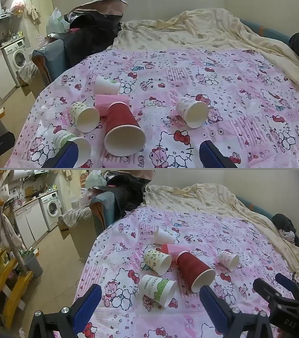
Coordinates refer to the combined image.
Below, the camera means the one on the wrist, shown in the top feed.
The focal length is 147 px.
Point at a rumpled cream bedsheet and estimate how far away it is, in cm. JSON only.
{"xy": [204, 32], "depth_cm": 108.9}
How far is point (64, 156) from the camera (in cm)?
8.6
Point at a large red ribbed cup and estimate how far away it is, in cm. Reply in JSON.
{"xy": [122, 130], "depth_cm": 27.7}
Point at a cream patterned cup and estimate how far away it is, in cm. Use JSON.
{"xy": [84, 116], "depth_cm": 34.4}
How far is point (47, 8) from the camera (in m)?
2.414
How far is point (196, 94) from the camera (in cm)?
44.9
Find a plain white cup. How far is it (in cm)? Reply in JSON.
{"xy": [107, 85], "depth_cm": 46.4}
